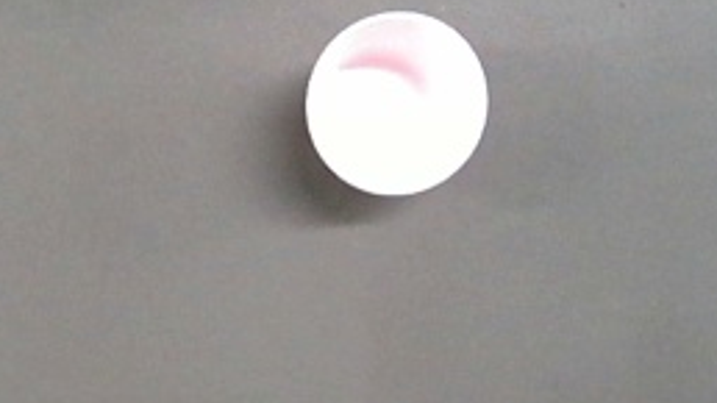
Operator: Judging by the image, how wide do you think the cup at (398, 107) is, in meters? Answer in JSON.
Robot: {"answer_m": 0.082}
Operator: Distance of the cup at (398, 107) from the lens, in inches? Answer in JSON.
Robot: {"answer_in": 20.5}
